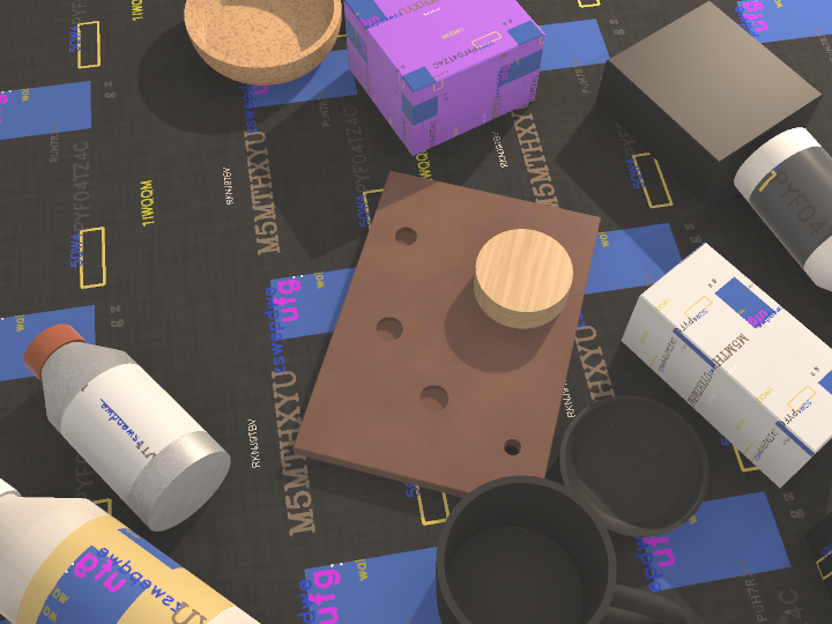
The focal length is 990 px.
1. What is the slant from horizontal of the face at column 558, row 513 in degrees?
88
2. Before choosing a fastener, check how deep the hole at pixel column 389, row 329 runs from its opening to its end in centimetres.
0.4
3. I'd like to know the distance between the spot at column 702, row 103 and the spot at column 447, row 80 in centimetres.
15.1
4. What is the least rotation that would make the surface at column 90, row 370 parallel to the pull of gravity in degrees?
81
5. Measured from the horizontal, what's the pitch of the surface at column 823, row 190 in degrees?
13
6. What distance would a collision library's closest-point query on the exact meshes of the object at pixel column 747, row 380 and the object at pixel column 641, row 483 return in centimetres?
1.5
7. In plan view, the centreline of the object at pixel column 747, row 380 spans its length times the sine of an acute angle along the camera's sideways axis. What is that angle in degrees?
41
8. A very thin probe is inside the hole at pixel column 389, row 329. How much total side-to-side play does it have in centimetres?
1.5
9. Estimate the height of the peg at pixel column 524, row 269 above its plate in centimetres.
1.9
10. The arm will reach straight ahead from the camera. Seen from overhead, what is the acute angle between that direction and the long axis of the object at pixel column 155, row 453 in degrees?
47
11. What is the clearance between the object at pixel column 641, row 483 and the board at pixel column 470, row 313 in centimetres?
0.5
